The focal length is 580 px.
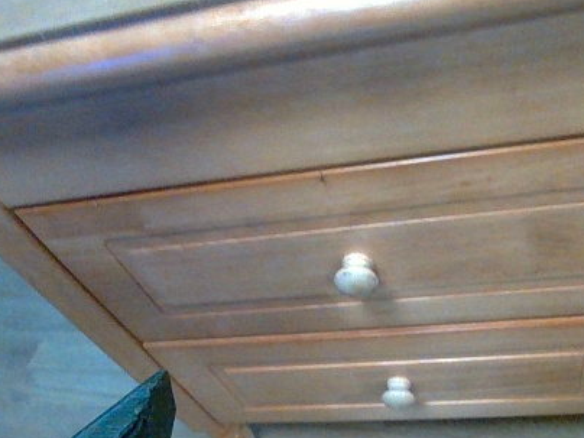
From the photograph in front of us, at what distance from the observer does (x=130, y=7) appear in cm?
23.7

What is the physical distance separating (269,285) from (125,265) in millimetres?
90

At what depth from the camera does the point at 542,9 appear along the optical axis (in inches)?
7.63

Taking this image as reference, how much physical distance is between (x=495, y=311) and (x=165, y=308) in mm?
219

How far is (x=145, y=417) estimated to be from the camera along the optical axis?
8.8 cm

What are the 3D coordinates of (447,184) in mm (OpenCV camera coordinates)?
(75, -17, 274)

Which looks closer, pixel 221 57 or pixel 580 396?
pixel 221 57

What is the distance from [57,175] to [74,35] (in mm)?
89

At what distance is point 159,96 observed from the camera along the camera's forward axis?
25.8cm

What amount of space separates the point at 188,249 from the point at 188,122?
0.101 m

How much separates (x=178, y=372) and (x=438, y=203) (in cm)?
28.2

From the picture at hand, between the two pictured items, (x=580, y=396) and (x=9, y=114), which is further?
(x=580, y=396)

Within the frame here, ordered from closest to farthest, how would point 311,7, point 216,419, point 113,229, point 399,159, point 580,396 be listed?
point 311,7, point 399,159, point 113,229, point 580,396, point 216,419

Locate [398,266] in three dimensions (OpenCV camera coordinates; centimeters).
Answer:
(6.2, 2.8, 32.7)

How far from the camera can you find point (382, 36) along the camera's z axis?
0.689ft

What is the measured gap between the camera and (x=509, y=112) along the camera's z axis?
0.235 m

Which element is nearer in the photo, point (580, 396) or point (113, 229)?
point (113, 229)

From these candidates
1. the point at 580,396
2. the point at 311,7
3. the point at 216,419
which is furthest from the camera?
the point at 216,419

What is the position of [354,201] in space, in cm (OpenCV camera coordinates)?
(3.2, -0.9, 29.2)

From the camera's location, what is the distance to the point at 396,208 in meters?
0.293

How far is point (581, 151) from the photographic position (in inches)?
9.76

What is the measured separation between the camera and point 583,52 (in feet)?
0.687

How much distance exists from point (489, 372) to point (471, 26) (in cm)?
27.9
